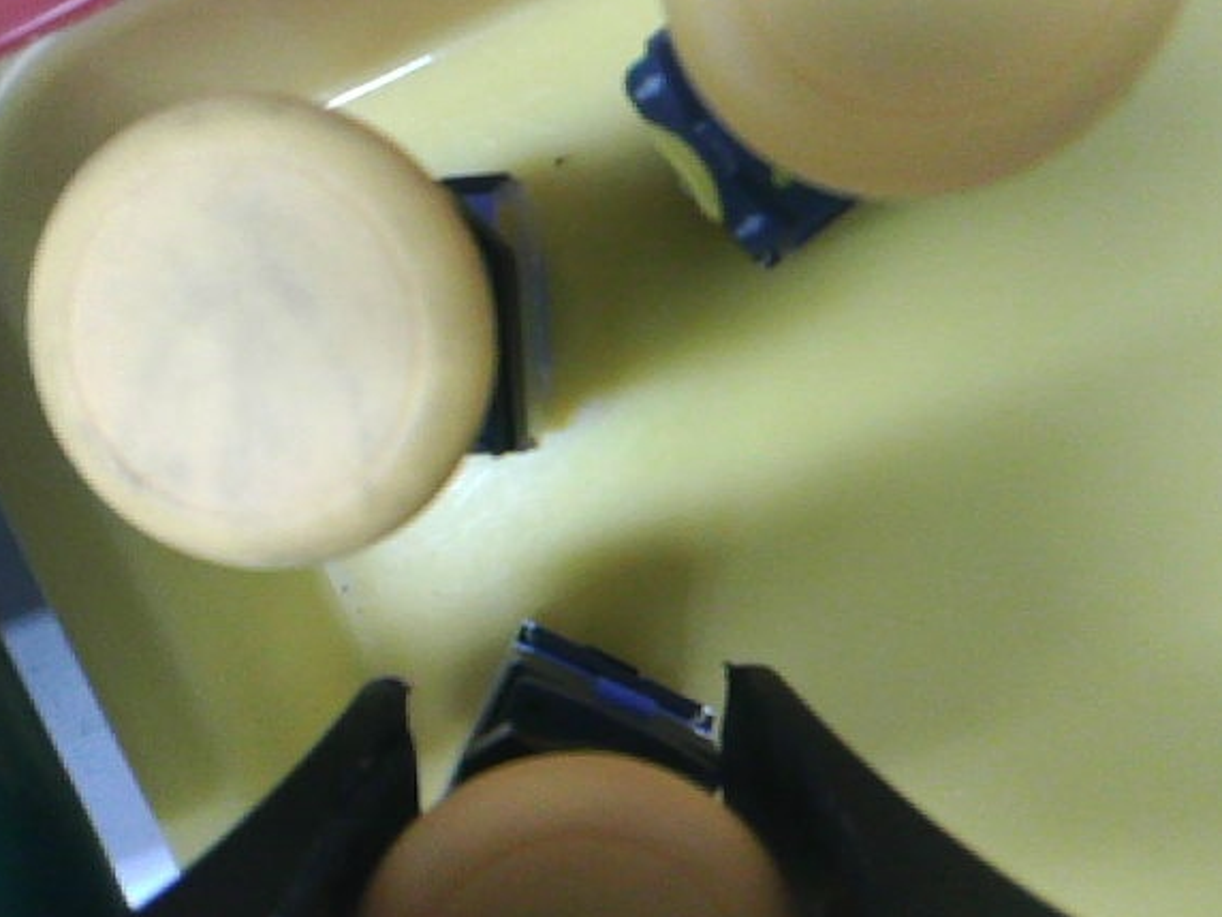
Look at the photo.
Which object lies further away from the lens, the pale cap or the yellow tray? The yellow tray lies farther out.
Determine the physical width of the pale cap. Use metres. About 0.039 m.
